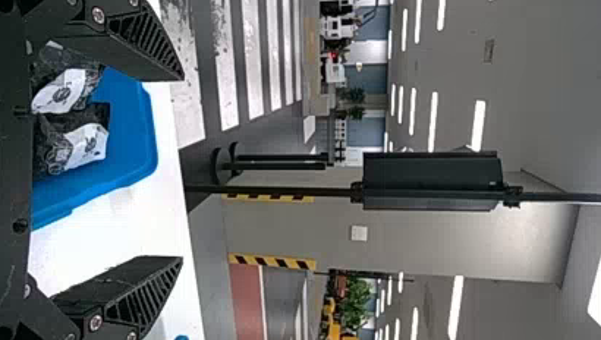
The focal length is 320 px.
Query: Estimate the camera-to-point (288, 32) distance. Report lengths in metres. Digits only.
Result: 5.12
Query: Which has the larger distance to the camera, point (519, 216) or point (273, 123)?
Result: point (273, 123)
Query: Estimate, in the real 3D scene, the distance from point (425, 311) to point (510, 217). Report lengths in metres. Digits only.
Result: 4.59
